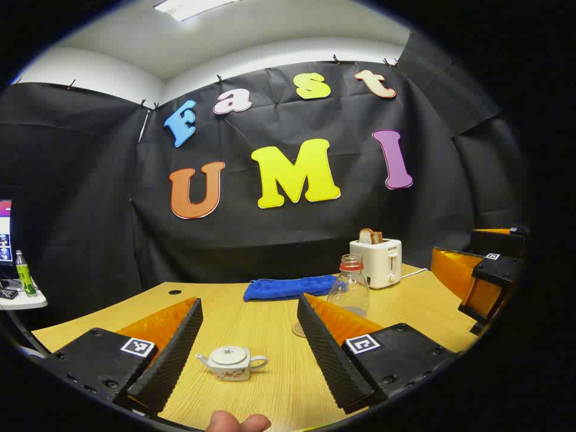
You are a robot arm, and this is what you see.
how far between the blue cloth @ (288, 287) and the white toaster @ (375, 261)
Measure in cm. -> 29.5 centimetres
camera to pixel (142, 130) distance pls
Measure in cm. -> 87.9 centimetres
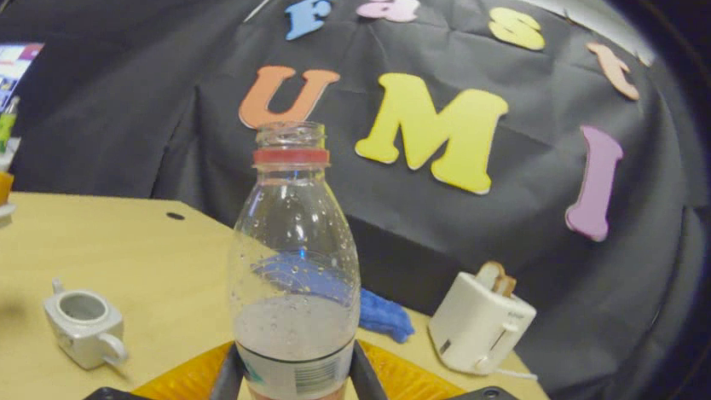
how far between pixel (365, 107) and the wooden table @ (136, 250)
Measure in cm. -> 72.5 centimetres
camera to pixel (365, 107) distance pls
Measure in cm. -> 77.3 centimetres
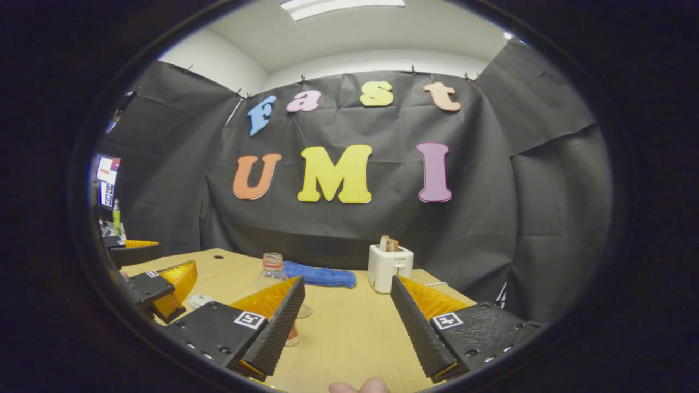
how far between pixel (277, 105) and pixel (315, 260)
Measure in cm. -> 128.5 centimetres
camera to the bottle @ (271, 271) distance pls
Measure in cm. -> 22.0 centimetres
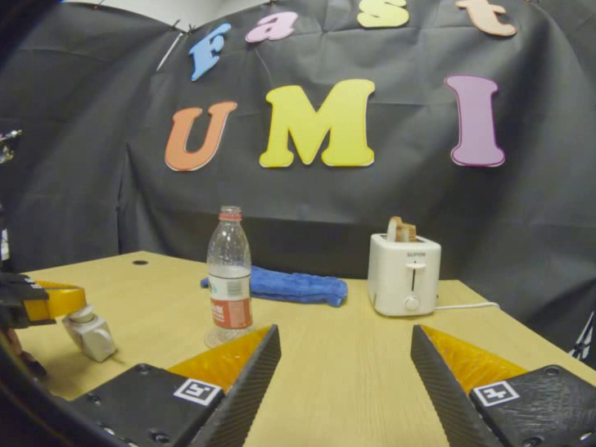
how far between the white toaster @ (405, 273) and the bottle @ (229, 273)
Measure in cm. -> 30.5 centimetres
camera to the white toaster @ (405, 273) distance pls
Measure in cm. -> 44.1 centimetres
